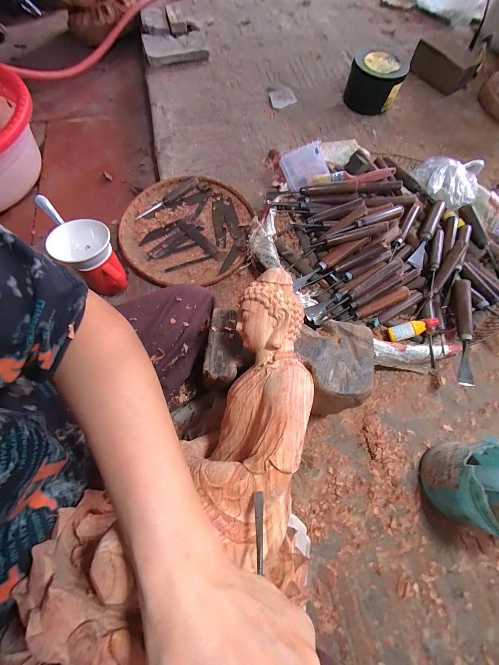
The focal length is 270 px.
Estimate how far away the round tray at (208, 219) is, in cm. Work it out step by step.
Edges: (118, 231), (248, 231)
True size ≈ 30.0 cm
Apparent size = 248 - 118 = 130 px
Depth = focal length · true size / apparent size = 270 · 30.0 / 130 = 62.3 cm
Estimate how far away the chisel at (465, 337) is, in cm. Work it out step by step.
Edges: (460, 279), (466, 386)
True size ≈ 17.3 cm
Apparent size = √((466 - 460)² + (386 - 279)²) = 107 px
Depth = focal length · true size / apparent size = 270 · 17.3 / 107 = 43.7 cm
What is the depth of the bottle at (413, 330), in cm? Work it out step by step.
Edges: (388, 336), (439, 320)
True size ≈ 8.8 cm
Apparent size = √((439 - 388)² + (336 - 320)²) = 53 px
Depth = focal length · true size / apparent size = 270 · 8.8 / 53 = 44.8 cm
